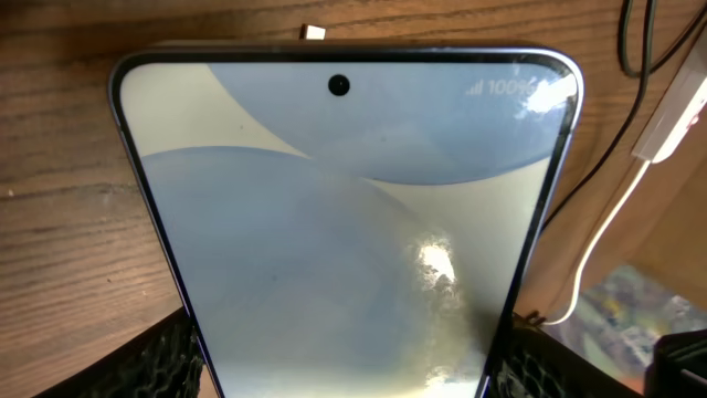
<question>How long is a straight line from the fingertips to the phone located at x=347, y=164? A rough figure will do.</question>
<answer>About 5 cm</answer>
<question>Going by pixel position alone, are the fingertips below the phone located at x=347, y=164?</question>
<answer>Yes</answer>
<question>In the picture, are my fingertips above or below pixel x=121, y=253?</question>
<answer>Below</answer>
